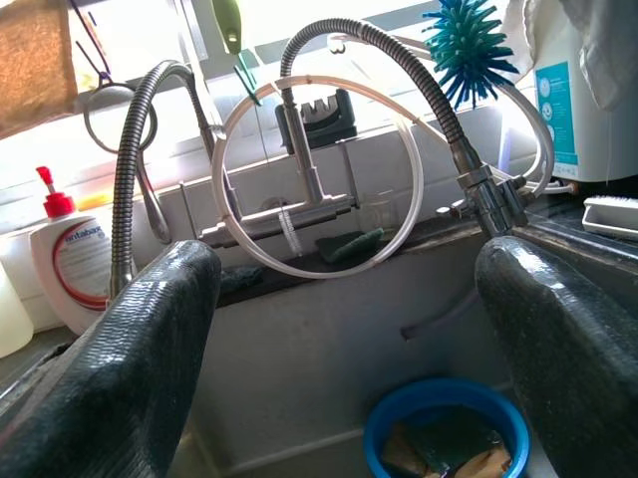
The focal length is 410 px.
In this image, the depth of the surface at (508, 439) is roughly 396 millimeters.
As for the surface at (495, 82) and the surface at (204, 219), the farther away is the surface at (204, 219).
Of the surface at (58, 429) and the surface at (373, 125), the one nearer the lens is the surface at (58, 429).
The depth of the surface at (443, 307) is 464 millimeters.
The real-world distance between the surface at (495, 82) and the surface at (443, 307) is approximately 261 millimeters.
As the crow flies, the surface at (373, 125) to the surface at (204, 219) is 230 millimeters.
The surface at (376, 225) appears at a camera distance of 468 millimeters.
